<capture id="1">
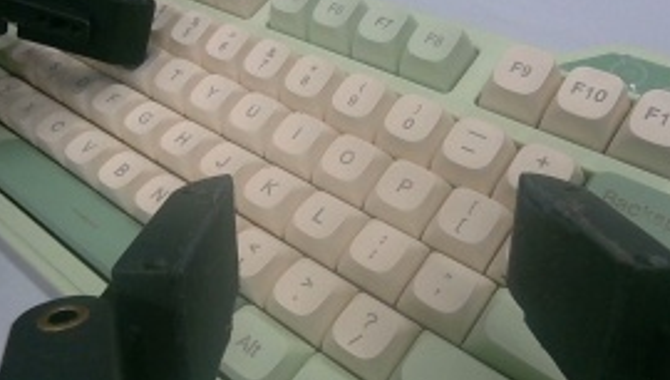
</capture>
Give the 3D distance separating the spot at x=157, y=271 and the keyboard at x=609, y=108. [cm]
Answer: 11.9
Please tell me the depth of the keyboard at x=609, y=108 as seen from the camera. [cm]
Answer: 13.7
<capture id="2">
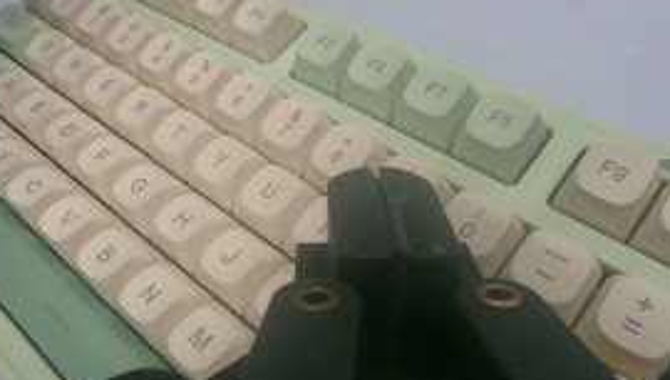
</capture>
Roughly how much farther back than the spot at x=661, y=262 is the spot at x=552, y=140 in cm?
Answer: 2.3
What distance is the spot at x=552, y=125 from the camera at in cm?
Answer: 13.9
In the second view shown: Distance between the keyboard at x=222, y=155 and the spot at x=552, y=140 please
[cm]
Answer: 8.6
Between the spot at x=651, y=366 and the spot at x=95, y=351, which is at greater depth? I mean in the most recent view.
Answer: spot at x=95, y=351
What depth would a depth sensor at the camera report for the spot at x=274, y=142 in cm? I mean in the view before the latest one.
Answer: 16.2
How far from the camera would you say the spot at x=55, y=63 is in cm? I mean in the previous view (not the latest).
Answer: 20.7
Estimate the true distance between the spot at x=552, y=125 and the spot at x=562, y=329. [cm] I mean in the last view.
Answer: 8.5
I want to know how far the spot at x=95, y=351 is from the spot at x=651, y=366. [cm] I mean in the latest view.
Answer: 11.7
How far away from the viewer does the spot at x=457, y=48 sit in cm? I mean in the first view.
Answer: 16.2
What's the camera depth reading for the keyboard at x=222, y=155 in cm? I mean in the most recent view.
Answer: 14.8
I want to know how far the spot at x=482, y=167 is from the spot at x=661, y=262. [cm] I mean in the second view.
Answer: 4.4
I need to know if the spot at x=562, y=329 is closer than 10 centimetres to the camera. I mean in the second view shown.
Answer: Yes
